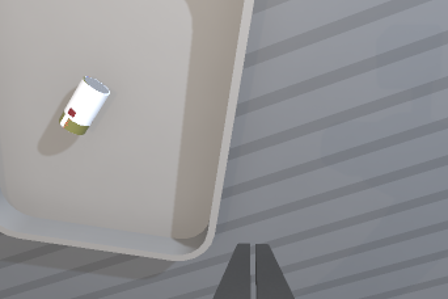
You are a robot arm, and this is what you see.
<question>Based on the wrist camera, what up or down move of the end effector aligns it with the tray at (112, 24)? A rough figure will do.</question>
<answer>6 centimetres up</answer>
<question>fingertips—the battery distance? A rough figure will do.</question>
<answer>~29 centimetres</answer>
<question>Lateral offset direction of the tray relative to the TCP: left or right?</question>
<answer>left</answer>
<question>What is the remaining forward travel for the fingers to reach the tray? A rough figure will do.</question>
<answer>~27 centimetres</answer>
